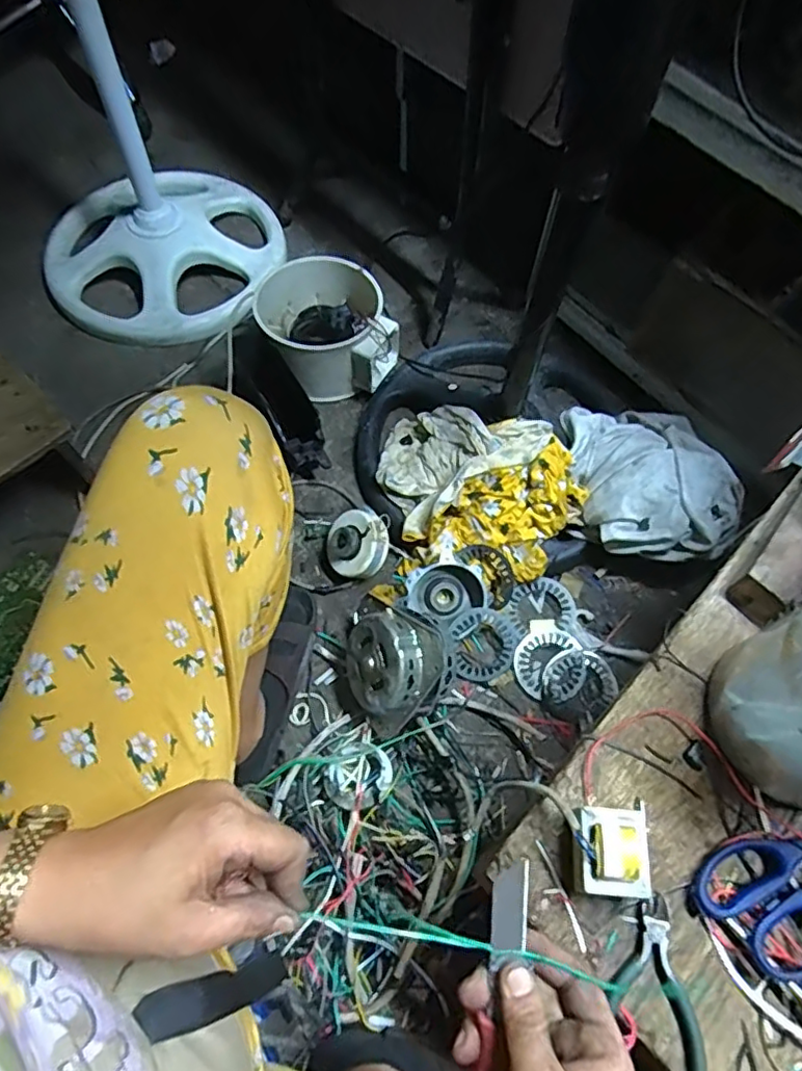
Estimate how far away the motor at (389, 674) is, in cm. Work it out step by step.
Edges: (387, 609), (387, 738)
Actual span ≈ 15.3 cm
Span in the image = 738 - 609 = 129 px
Focal length ≈ 610 px
Distance = focal length · actual span / span in the image = 610 · 15.3 / 129 = 72.3 cm
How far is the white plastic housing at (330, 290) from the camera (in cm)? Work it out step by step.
Edges: (317, 255), (317, 403)
Actual span ≈ 23.7 cm
Span in the image = 403 - 255 = 148 px
Distance = focal length · actual span / span in the image = 610 · 23.7 / 148 = 97.7 cm
